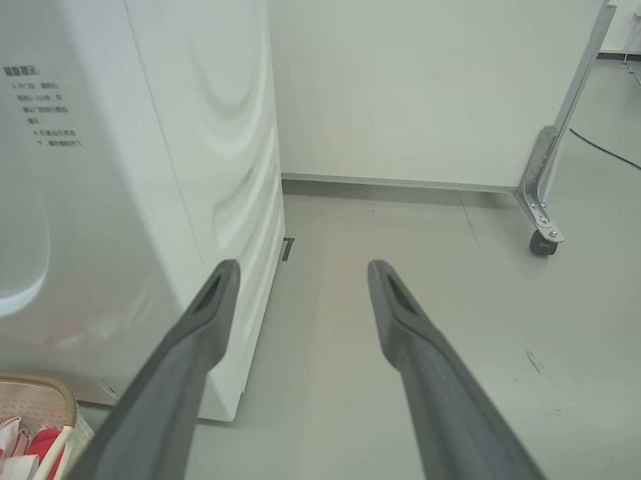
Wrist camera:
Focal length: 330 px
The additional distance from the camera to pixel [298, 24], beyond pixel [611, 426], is 22.0 cm.
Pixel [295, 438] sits 45.3 cm from the camera.
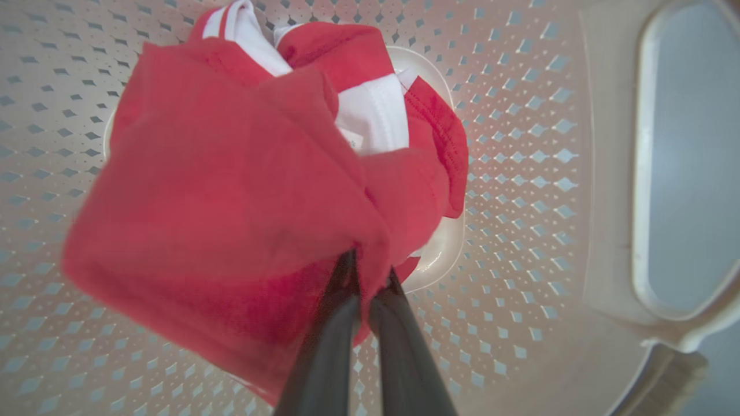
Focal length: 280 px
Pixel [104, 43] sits 14.4 cm from the camera.
